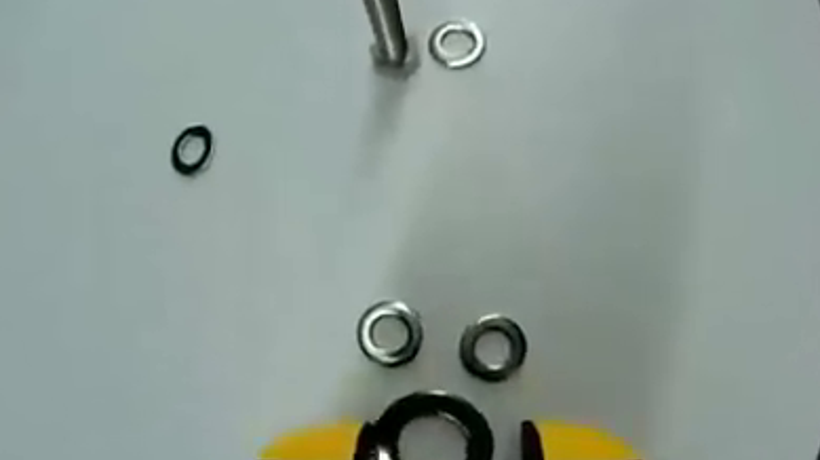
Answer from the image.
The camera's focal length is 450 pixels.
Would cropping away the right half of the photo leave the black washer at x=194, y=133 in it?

yes

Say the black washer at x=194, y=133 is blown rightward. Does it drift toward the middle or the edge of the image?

the middle

